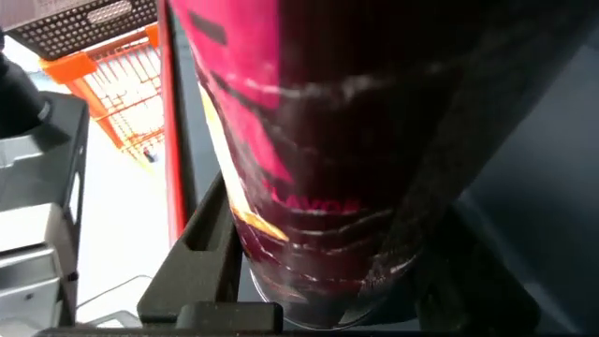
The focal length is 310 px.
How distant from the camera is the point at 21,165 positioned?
14.69 inches

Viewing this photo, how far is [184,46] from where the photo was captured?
28.8cm

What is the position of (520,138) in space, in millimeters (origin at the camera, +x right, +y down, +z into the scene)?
(148, -19, 199)

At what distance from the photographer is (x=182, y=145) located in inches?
8.45

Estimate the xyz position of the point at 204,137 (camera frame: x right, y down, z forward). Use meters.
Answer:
(-0.066, -0.022, 0.217)

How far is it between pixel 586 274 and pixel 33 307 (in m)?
0.429

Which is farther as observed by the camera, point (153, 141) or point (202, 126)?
point (153, 141)

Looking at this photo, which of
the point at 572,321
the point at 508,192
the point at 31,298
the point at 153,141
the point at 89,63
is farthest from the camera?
the point at 153,141

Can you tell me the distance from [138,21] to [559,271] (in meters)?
0.699

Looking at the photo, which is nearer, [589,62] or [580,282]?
[580,282]

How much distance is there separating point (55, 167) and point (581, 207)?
51.3cm

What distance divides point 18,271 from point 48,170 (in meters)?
0.133

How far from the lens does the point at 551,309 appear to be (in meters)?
0.143

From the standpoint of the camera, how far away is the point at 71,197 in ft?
1.219

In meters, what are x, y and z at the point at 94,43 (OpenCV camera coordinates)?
(-0.382, -0.234, 0.571)

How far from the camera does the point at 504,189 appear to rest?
18.3 centimetres

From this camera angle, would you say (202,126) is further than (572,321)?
Yes

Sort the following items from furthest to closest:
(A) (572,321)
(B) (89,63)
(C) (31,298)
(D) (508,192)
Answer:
(B) (89,63), (C) (31,298), (D) (508,192), (A) (572,321)

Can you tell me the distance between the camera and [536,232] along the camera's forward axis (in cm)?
16.6

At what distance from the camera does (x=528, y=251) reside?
0.161 metres

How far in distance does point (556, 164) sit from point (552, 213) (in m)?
0.034

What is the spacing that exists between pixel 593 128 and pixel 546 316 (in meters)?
0.123

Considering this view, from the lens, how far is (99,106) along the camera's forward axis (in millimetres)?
674
